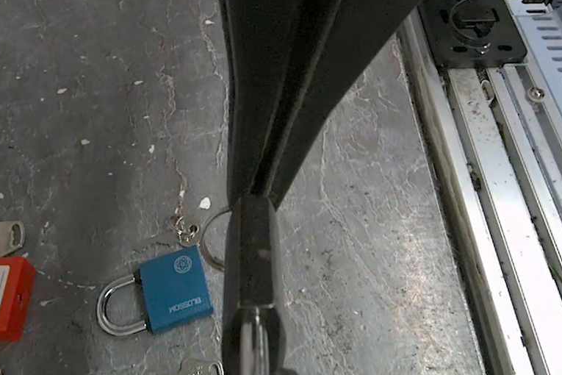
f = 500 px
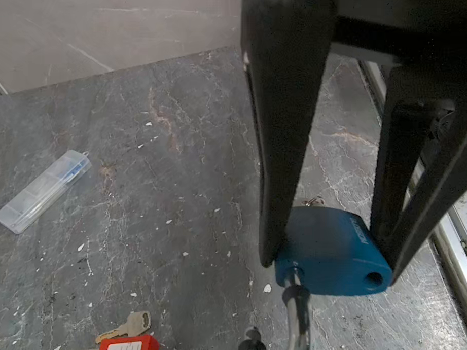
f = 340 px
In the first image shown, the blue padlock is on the left.
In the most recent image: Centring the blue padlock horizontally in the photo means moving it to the left.
